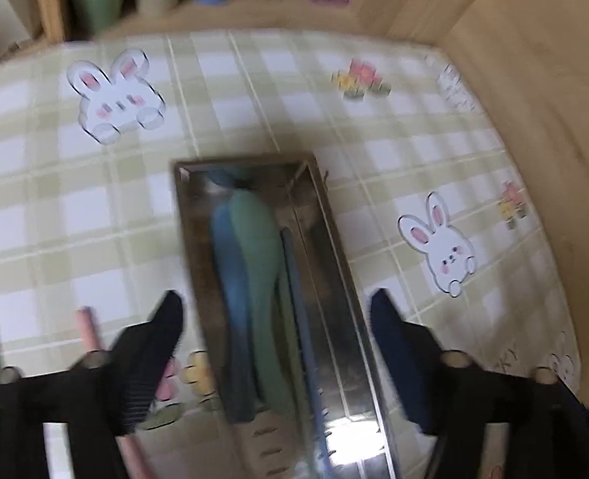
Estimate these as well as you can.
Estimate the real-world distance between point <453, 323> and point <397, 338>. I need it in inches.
Roughly 8.4 in.
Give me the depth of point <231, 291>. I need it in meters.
It's about 0.200 m away.
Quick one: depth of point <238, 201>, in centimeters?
I'd estimate 21.6 cm.
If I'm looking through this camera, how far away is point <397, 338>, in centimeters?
The camera is 9.6 cm from point <397, 338>.
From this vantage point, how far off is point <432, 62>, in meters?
It's 0.419 m away.
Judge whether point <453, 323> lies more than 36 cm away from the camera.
nope
